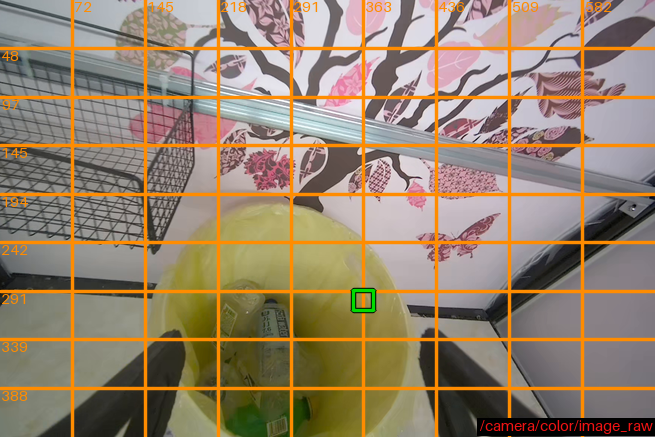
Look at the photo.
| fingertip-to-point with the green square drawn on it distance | 29 centimeters |
